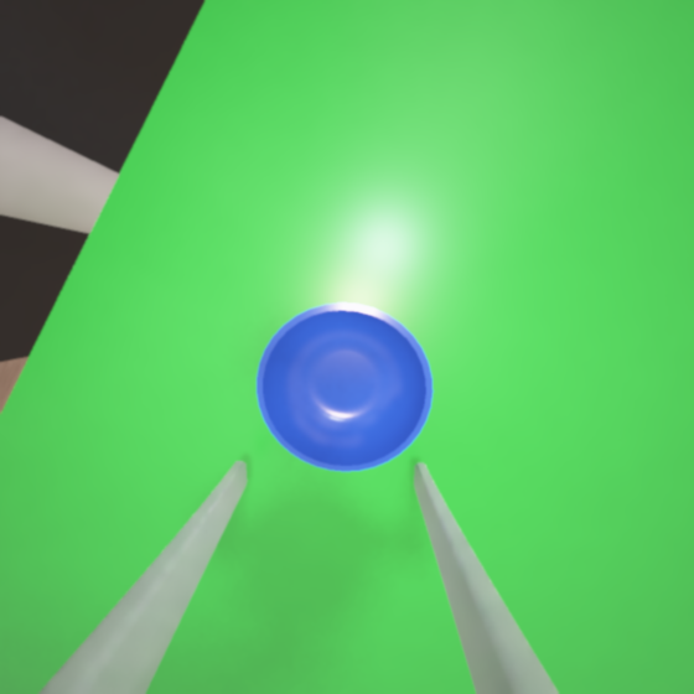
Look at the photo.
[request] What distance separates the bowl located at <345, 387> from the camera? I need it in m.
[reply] Looks like 0.153 m.
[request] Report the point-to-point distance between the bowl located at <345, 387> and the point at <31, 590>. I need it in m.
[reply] My estimate is 0.267 m.
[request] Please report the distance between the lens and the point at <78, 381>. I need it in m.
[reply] That's 0.165 m.
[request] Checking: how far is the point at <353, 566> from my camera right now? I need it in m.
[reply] 0.180 m or so.
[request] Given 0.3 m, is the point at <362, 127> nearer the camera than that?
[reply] Yes
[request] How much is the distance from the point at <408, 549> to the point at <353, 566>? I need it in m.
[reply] ~0.037 m
